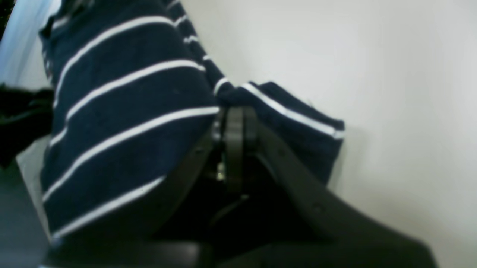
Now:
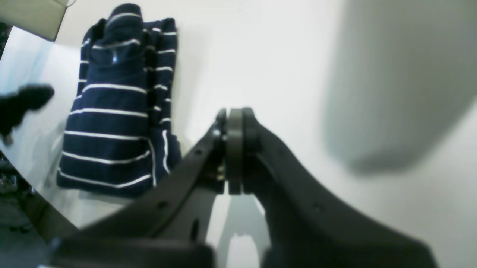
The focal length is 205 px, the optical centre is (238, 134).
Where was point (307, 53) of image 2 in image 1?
out of view
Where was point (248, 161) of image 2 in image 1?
on the gripper
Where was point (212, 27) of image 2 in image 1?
[304, 19]
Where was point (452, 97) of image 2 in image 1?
out of view
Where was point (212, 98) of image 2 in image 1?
hidden
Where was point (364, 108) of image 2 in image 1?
out of view
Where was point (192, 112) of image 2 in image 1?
hidden
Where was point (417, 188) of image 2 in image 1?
out of view
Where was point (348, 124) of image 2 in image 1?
out of view
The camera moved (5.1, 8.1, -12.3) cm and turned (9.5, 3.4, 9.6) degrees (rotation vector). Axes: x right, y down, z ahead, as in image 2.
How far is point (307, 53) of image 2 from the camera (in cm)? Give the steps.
Same point in image 1: out of view, so can't triangulate
Estimated depth ≈ 18.4 cm
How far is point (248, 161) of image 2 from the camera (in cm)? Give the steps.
Same point in image 1: it moves with the camera, so can't triangulate
Estimated depth ≈ 9.3 cm
